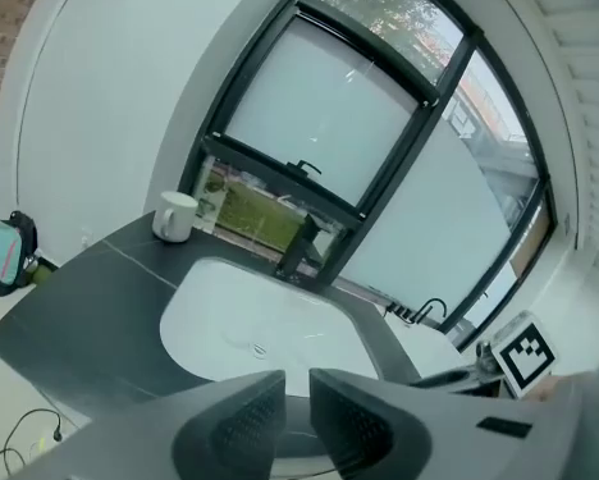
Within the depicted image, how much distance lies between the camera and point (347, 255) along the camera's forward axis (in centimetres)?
120.8

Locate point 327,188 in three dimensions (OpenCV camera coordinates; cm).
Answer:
(15.1, -28.6, 106.4)

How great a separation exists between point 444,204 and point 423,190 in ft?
0.859

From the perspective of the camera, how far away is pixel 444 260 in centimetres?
146.0

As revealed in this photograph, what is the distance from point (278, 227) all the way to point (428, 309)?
1.655 m

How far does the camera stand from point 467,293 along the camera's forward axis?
5.741 ft

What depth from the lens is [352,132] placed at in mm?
992

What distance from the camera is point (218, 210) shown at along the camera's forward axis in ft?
3.456

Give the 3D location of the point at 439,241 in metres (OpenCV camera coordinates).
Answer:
(1.133, -0.020, 1.371)

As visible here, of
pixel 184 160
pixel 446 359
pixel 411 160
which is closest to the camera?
pixel 184 160

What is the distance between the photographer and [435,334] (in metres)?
1.653

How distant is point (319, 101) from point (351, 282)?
1161 mm

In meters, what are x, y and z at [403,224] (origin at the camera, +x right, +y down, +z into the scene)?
(0.723, -0.122, 1.259)

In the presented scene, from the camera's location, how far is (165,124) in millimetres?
548

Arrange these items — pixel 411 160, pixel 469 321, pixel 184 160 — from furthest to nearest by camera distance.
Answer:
pixel 469 321, pixel 411 160, pixel 184 160

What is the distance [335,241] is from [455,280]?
143.4 cm

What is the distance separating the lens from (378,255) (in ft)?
4.323

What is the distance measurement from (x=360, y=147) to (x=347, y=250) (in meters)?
0.606

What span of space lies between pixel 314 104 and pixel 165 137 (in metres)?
0.716

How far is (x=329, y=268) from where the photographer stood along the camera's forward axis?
124.7 centimetres

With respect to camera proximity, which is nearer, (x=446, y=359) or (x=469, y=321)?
(x=446, y=359)

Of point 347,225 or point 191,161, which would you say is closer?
point 191,161
